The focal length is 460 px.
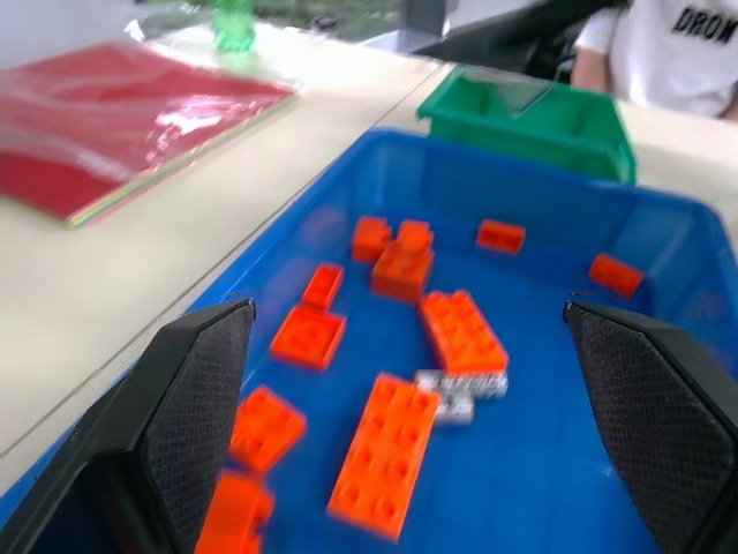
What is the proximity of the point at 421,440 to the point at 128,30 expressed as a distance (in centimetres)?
61.8

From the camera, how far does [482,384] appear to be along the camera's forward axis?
0.225 metres

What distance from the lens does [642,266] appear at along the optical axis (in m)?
0.308

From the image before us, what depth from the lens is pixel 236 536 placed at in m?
0.161

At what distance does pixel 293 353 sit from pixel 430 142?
183mm

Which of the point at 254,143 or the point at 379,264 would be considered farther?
the point at 254,143

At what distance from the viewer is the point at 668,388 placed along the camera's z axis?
6.6 cm

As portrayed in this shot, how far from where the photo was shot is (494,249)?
32.4cm

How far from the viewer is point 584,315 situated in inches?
3.66

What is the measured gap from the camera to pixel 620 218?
0.995 ft

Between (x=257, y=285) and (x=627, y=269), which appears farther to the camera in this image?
(x=627, y=269)

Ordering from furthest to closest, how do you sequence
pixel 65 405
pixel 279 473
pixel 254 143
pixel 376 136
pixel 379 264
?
1. pixel 254 143
2. pixel 376 136
3. pixel 379 264
4. pixel 65 405
5. pixel 279 473

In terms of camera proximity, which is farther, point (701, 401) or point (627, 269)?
point (627, 269)

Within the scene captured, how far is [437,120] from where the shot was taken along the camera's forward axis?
33.1 cm

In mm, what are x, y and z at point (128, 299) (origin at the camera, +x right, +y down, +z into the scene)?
(-143, 12, 273)

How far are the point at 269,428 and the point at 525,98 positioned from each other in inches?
14.16

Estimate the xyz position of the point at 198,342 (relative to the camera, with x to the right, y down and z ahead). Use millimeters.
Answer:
(-27, 10, 73)

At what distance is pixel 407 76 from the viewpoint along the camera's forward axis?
619 mm

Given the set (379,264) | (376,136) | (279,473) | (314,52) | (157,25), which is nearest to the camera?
(279,473)

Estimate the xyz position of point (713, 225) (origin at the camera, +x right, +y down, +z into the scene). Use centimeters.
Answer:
(20.8, -3.3, 27.0)

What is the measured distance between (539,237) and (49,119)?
1.396ft

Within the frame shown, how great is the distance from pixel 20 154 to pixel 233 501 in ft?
1.108

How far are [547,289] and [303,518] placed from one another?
20.4cm
